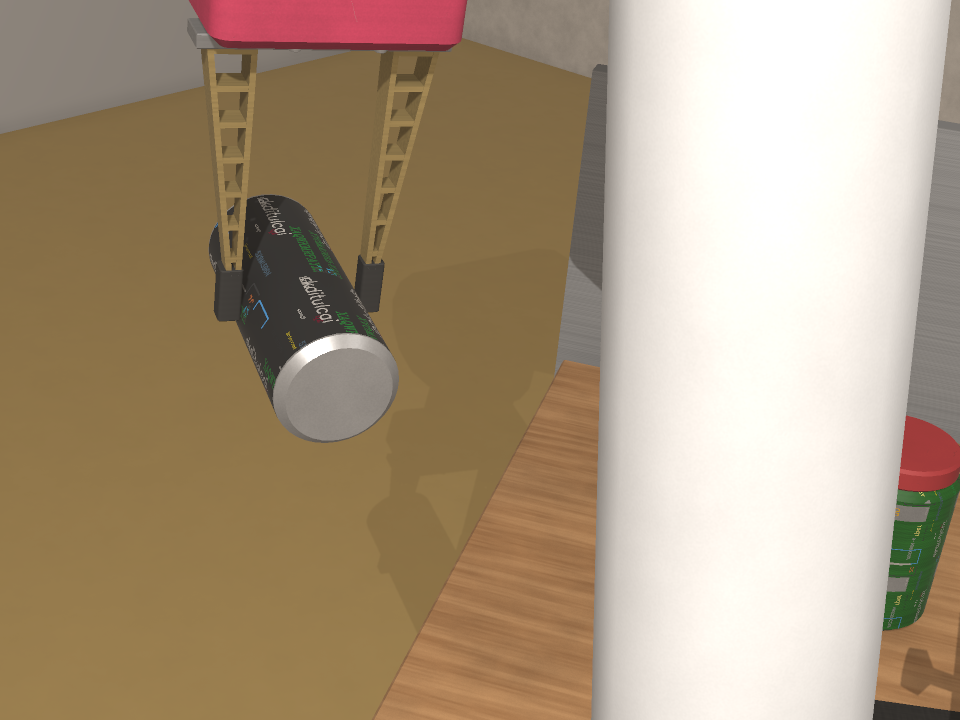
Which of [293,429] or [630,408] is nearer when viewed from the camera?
[630,408]

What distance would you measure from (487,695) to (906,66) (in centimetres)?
58.5

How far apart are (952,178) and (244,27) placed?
0.718m

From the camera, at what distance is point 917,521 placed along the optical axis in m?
0.865

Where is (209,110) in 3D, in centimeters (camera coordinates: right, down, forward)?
(-10.7, -9.8, 55.0)

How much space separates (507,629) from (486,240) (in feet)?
7.400

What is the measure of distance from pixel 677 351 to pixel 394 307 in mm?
2439

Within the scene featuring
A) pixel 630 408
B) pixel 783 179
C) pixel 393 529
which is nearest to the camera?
pixel 783 179

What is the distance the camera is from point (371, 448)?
7.555ft

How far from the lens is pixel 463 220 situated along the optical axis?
3185 millimetres

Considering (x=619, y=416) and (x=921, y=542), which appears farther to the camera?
(x=921, y=542)

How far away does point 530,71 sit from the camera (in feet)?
13.961

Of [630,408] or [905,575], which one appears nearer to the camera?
[630,408]

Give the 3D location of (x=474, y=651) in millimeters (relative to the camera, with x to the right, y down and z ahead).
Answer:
(-3, 180, 862)

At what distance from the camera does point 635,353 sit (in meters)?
0.351

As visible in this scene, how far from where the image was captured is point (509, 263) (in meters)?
2.998

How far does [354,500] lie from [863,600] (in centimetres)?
183.1

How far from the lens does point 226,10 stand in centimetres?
50.3

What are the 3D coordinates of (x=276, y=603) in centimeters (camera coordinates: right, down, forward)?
(-28.2, 33.8, 193.2)

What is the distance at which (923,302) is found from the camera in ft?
3.668

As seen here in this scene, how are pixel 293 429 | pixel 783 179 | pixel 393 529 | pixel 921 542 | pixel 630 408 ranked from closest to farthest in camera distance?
pixel 783 179
pixel 630 408
pixel 293 429
pixel 921 542
pixel 393 529

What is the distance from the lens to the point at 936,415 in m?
1.157

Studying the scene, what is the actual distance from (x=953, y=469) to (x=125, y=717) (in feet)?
3.883
